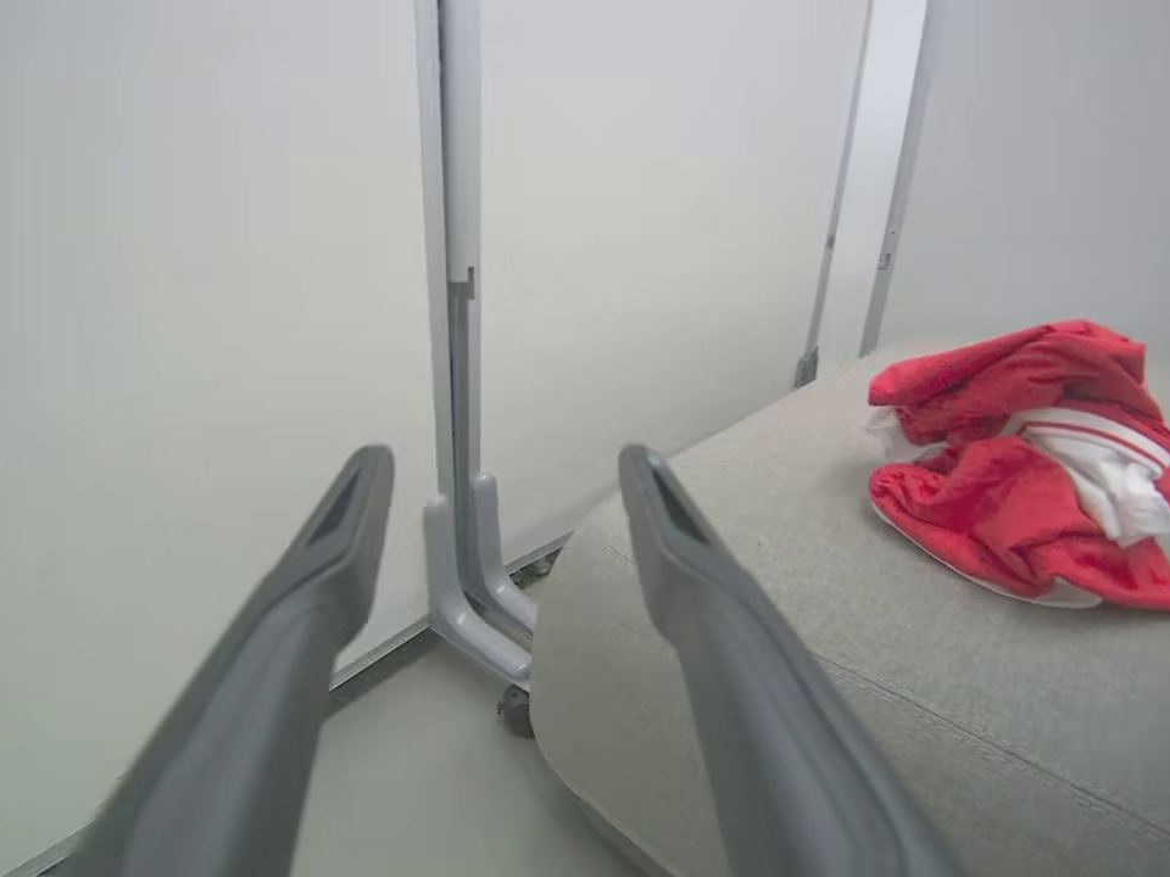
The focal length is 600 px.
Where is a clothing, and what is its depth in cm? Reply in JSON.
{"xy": [1036, 489], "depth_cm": 34.2}
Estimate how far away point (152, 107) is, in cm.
41.1
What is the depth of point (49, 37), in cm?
35.8
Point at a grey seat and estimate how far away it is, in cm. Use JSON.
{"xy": [1090, 732], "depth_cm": 27.4}
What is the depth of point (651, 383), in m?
1.02
